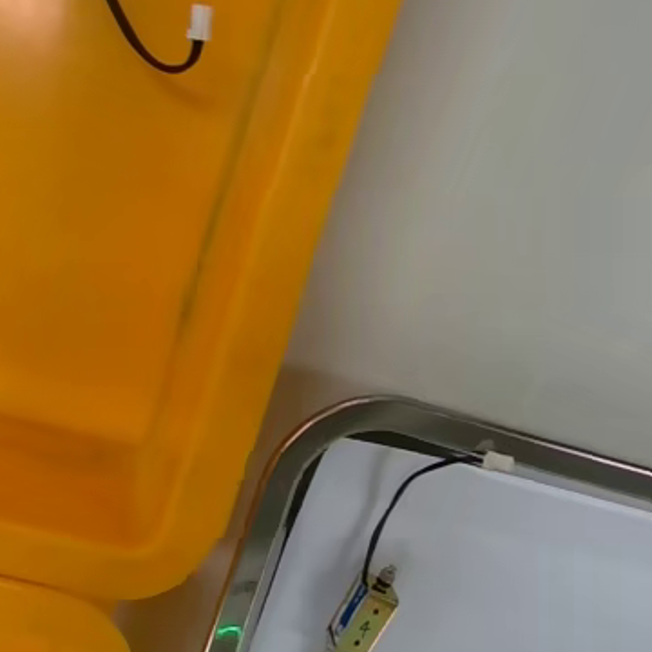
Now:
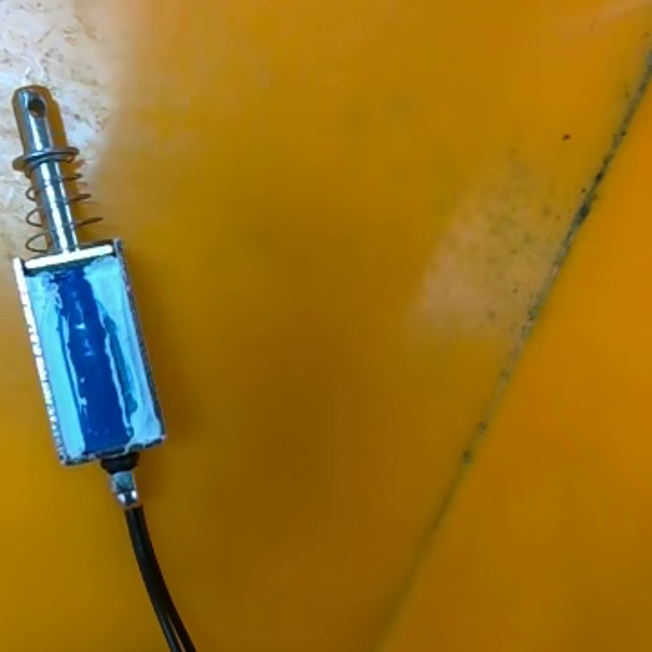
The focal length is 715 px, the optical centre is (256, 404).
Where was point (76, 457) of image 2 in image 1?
out of view
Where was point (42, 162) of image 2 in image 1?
out of view
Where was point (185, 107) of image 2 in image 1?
out of view
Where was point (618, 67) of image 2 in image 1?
out of view
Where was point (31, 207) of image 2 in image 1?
out of view
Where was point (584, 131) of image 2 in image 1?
out of view
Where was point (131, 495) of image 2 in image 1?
out of view
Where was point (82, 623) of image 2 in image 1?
[70, 35]
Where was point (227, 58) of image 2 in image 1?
out of view
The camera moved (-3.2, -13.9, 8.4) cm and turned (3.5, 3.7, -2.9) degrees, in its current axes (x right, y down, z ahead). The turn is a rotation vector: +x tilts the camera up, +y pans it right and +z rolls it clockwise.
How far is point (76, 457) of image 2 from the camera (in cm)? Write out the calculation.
In image 1: out of view, so can't triangulate
Estimated depth ≈ 10.3 cm
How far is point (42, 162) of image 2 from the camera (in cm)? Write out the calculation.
In image 1: out of view, so can't triangulate
Estimated depth ≈ 10.4 cm
